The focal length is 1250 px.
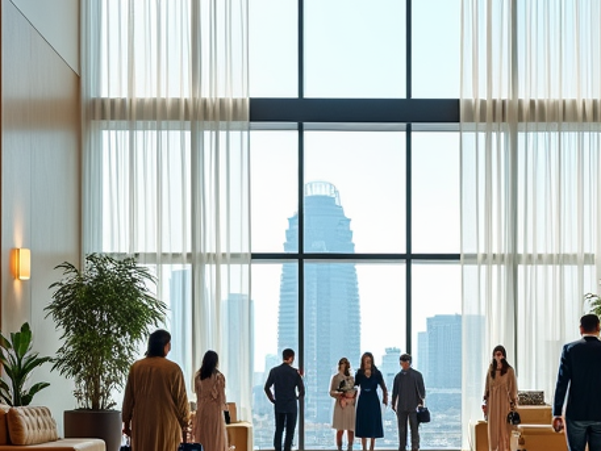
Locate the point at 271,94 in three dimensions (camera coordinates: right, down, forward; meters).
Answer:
(-0.45, -2.05, 19.61)

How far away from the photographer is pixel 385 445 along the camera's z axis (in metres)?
19.4

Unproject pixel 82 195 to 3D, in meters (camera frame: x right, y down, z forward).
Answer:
(-3.32, -0.46, 19.28)

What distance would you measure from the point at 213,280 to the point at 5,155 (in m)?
4.87

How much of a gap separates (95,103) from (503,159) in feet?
20.7

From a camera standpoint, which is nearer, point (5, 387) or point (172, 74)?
point (5, 387)

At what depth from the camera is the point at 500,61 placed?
19219mm

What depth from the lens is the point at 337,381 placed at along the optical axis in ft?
60.1

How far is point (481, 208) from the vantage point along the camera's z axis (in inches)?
748

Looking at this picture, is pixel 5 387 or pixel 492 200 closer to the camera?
pixel 5 387

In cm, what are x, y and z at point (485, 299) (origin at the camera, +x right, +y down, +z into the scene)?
(281, 112, 1887)

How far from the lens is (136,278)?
16424mm

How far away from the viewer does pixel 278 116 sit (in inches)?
763

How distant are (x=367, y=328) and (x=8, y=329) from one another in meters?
6.24

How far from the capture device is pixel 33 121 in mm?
16559

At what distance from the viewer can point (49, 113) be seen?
57.3ft

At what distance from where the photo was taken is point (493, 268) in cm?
1891

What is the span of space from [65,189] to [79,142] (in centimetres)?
123

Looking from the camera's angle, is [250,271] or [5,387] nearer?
[5,387]

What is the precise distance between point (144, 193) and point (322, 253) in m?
2.90

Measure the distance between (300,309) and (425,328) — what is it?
1953mm
